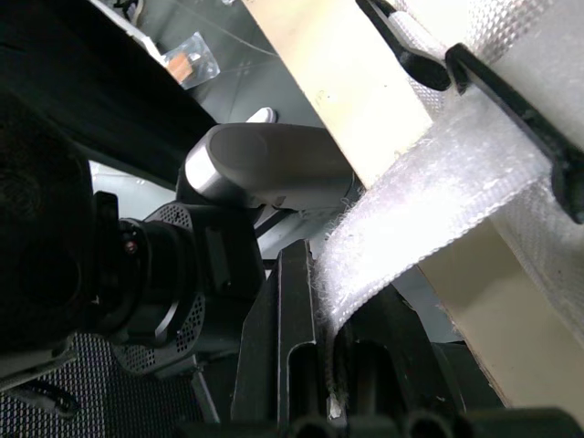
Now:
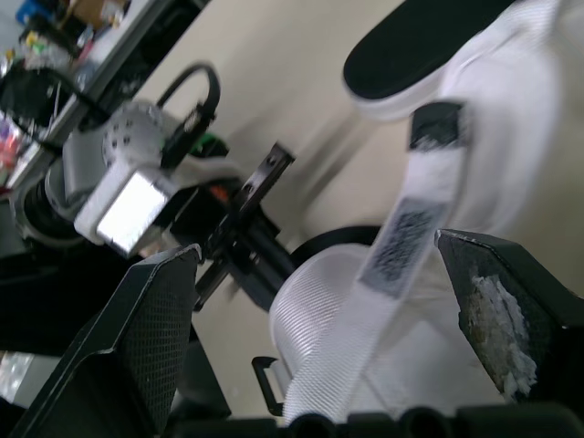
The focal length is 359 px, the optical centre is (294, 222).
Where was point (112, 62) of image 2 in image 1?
out of view
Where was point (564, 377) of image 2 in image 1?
on the gripper
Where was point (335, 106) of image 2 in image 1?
out of view
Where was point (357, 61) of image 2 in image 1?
out of view
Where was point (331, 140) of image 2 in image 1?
out of view
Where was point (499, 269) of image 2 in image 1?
on the gripper
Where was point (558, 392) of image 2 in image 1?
on the gripper
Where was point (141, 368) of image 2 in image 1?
on the gripper
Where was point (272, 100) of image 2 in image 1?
out of view
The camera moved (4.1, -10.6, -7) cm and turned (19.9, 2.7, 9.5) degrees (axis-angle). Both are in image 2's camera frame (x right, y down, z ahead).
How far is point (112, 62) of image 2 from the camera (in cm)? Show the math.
Match in image 1: out of view, so can't triangulate
Depth by eye ≈ 119.2 cm
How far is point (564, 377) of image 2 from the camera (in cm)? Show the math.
Match in image 1: it moves with the camera, so can't triangulate
Depth by eye ≈ 5.9 cm
